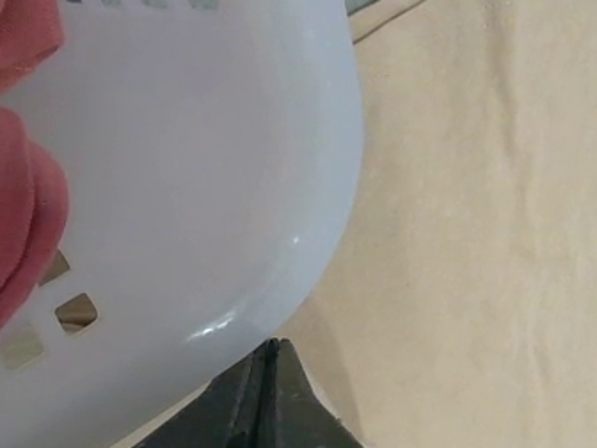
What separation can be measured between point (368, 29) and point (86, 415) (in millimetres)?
169

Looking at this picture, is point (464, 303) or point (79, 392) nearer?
point (79, 392)

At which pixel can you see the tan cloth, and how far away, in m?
(530, 194), 0.317 m

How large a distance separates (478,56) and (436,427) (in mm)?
190

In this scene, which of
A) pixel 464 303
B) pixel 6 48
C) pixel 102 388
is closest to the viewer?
pixel 102 388

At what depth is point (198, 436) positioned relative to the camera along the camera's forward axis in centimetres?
8.9

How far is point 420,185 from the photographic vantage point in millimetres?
277

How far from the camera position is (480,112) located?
10.96 inches

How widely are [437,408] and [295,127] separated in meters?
0.27

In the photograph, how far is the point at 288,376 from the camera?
0.382ft

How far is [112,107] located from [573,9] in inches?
8.56

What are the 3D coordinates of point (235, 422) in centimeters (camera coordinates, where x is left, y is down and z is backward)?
(0.9, 2.7, -9.5)

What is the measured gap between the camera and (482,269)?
32.0 cm

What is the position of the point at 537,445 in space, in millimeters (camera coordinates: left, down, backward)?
(-149, 137, -423)

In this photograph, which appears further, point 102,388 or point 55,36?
point 55,36

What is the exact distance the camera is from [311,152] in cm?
11.2

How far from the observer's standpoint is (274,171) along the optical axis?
4.38 inches

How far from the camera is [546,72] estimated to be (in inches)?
11.41
